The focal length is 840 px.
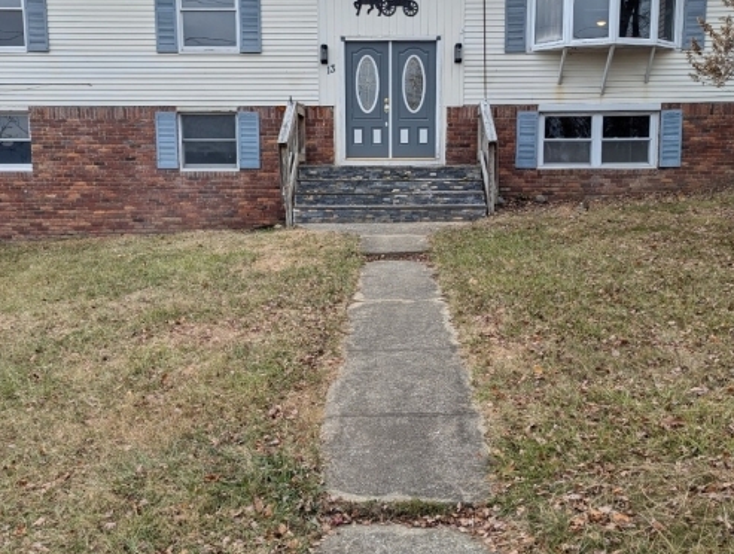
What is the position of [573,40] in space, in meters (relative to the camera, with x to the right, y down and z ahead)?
(3.44, -3.92, 13.92)

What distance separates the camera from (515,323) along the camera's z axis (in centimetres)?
699

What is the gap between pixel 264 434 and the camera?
16.8 feet

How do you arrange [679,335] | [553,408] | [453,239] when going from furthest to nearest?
[453,239]
[679,335]
[553,408]

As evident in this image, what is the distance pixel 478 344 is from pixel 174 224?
9471mm

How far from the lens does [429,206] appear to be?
13.3 metres

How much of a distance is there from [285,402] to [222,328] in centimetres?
193

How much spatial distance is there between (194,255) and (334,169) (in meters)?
4.28

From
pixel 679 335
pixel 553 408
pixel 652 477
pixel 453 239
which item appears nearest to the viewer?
pixel 652 477

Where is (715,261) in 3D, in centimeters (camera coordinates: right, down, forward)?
(372, -17, 884)

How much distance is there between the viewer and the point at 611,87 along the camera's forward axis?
1455 centimetres

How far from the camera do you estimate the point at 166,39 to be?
47.8ft

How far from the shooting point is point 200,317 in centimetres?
773

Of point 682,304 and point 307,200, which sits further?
point 307,200

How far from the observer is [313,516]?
4.23 m

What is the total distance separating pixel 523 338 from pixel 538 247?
365cm

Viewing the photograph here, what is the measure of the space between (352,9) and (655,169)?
19.7ft

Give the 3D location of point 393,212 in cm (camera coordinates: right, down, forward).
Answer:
(43, -102, 1326)

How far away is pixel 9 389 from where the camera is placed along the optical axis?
6224 millimetres

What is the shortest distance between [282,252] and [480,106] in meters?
5.58

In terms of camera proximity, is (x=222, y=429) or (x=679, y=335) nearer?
(x=222, y=429)

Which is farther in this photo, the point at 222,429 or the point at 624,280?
the point at 624,280

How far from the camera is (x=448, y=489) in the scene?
14.4ft
